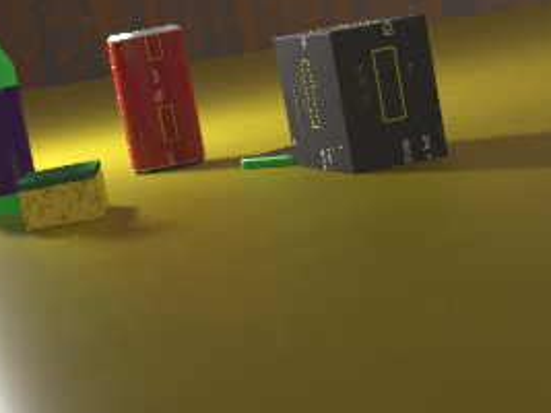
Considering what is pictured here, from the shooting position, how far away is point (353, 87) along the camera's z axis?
111.3 cm

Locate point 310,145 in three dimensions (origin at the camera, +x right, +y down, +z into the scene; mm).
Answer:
(26, -45, 1204)

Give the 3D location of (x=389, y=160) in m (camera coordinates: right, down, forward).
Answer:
(0.078, -0.032, 1.123)

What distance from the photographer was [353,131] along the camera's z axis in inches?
43.89

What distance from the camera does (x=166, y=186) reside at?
127.5 cm

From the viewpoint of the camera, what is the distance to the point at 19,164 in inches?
50.83

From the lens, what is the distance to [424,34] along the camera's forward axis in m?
1.12

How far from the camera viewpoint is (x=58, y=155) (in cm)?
185.0

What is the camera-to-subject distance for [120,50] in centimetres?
139.7

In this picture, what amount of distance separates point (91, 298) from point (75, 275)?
9.0 cm

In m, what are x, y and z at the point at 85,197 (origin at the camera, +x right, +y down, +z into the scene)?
(-0.132, -0.006, 1.129)

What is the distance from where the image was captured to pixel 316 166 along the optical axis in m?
1.20

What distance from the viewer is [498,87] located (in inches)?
65.15

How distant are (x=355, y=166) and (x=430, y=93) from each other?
0.239 ft

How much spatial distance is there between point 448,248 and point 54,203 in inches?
17.48
